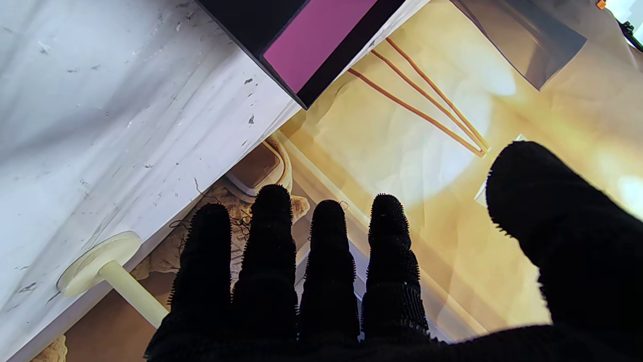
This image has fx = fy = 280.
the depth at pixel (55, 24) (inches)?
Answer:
4.5 in
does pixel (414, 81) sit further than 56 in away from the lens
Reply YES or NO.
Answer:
NO
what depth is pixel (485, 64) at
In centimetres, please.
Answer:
75.4 cm
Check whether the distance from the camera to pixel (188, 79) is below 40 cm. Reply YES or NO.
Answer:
YES
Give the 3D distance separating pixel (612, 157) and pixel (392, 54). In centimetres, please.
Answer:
66.1 cm
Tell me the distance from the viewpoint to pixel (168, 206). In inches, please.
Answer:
14.8 in
